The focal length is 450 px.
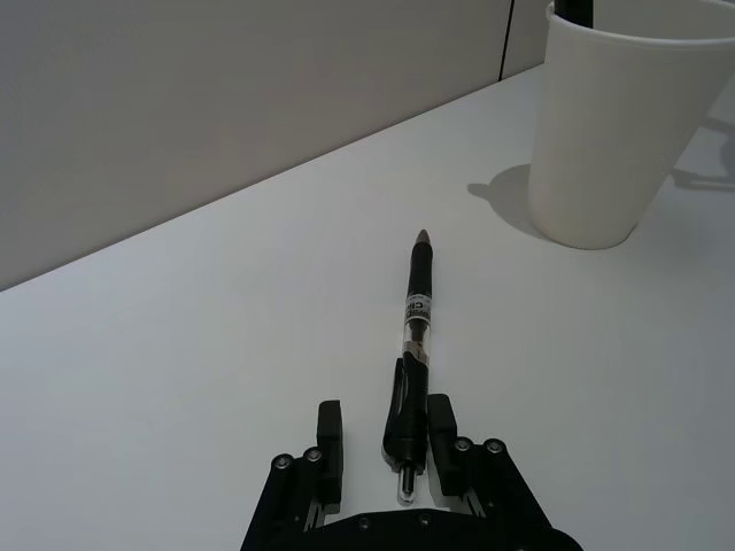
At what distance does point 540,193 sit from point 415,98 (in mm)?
168

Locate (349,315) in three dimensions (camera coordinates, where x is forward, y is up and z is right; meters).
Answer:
(0.218, -0.022, -0.009)

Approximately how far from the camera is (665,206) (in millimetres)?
285

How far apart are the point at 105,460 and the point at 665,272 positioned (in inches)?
10.84

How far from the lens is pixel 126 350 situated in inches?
7.74

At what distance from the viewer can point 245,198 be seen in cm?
28.0

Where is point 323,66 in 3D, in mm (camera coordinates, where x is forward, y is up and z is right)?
(293, 132, -30)

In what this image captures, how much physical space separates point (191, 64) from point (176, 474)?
197mm

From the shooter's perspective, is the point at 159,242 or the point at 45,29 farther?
the point at 159,242

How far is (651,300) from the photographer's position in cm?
22.6

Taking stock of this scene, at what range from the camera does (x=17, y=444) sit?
0.542 feet

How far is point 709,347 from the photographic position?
205mm

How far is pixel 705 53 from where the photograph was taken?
0.17 m

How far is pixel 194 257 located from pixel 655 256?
0.25 metres

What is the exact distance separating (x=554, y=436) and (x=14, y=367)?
0.726ft

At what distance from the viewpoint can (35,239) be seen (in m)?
0.22

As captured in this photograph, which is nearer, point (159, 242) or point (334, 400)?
point (334, 400)

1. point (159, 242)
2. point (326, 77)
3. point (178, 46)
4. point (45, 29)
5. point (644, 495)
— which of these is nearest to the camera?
point (644, 495)

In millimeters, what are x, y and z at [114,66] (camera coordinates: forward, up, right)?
(211, 95, -120)

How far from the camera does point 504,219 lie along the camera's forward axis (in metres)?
0.27

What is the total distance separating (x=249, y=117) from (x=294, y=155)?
4.6cm

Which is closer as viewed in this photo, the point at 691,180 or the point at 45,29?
the point at 45,29

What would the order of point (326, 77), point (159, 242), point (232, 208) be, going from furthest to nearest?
point (326, 77)
point (232, 208)
point (159, 242)
